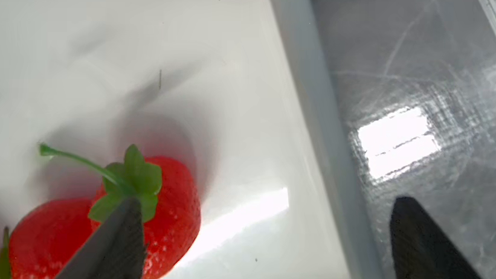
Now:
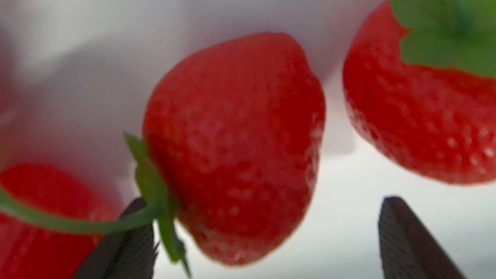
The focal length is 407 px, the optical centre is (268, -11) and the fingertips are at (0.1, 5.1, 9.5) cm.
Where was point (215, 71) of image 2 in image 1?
[27, 221]
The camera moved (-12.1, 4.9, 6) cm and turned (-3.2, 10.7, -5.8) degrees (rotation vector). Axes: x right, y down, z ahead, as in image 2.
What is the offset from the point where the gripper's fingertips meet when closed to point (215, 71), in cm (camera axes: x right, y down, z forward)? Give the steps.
Same point in image 1: (27, 221)
Lens distortion: small
With the camera's turn undone = (27, 221) rotated by (3.2, -10.7, 5.8) degrees = (-105, 191)
Shift in x = -105 - 215 = -320 px
Pixels from centre = -105 - 268 = -373 px
Depth = (focal length * move right - pixels from centre * move ahead) / shift = (407 * (-12.1) - (-373) * 6) / (-320) = (-4924.7 - (-2238)) / (-320) = -2686.7 / (-320) = 8.4 cm
Right of the camera = (x - centre x) * depth / focal length = (215 - 268) * 8.4 / 407 = -1.1 cm
Down from the camera = (y - centre y) * depth / focal length = (71 - (-11)) * 8.4 / 407 = 1.7 cm
From the fingertips = (right, down, depth) - fingertips = (-1.1, 1.7, 8.4) - (0.1, 5.1, 9.5) = (-1.2, -3.4, -1.1) cm
Would the fingertips close on that exact spot? no
